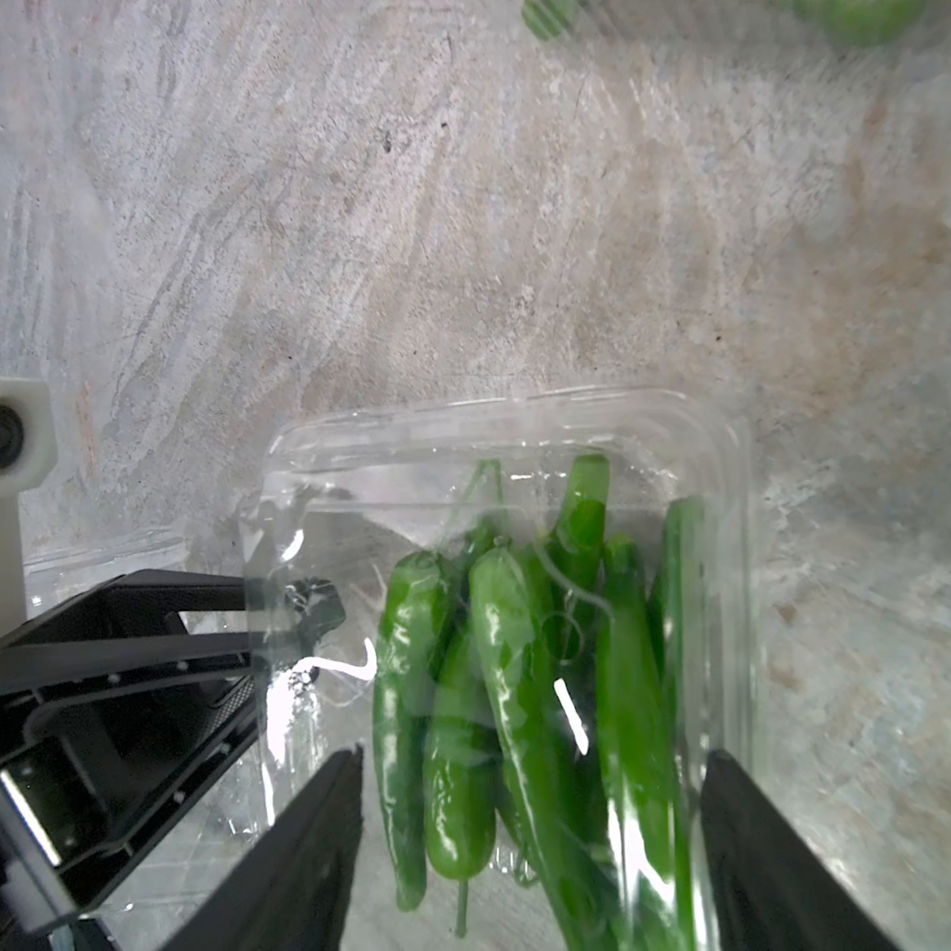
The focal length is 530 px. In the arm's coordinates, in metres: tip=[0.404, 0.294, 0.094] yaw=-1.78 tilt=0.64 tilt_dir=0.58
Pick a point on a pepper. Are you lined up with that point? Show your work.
Pepper: at (643, 846)
Where the gripper would land if lowered straight down: (583, 741)
Error right in the picture ≈ 0.014 m
Error up in the picture ≈ -0.016 m
Picture right, in the arm's axes = (cos(yaw), sin(yaw)) = (cos(-1.78), sin(-1.78)) = (-0.208, -0.978)
Picture up, in the arm's axes = (-sin(yaw), cos(yaw)) = (0.978, -0.208)
Move = error right × picture right + error up × picture up = 0.014 × (-0.208, -0.978) + (-0.016) × (0.978, -0.208) = (-0.019, -0.010) m
Goal = tip + move = (0.404, 0.294) + (-0.019, -0.010) = (0.385, 0.284) m
Distance to move = √((-0.019)² + (-0.010)²) = 0.021 m
Lined up (within 0.02 m)? 0.021 ≥ 0.02, so no
